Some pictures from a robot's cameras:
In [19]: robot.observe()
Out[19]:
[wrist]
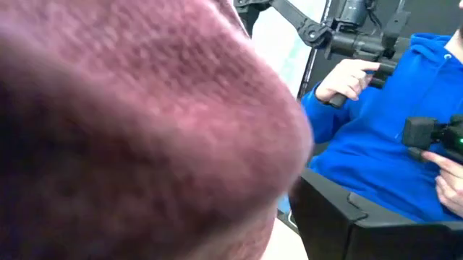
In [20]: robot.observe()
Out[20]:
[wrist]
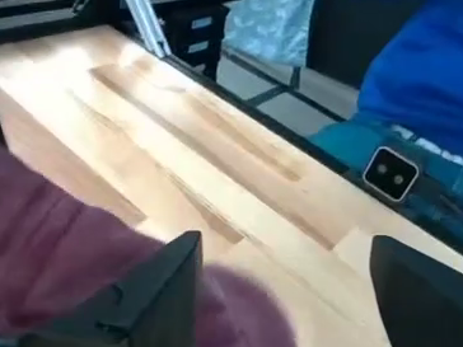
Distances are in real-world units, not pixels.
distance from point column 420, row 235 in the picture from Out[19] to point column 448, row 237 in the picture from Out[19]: 0.4 centimeters.
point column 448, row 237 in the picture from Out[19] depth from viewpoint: 3.6 centimeters.
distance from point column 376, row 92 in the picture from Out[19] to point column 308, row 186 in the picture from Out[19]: 55.5 centimeters.
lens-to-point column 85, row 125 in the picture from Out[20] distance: 40.9 centimeters.
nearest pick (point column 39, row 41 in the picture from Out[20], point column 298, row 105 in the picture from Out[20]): Point column 39, row 41 in the picture from Out[20].
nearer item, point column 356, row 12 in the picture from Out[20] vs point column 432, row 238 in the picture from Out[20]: Point column 432, row 238 in the picture from Out[20].
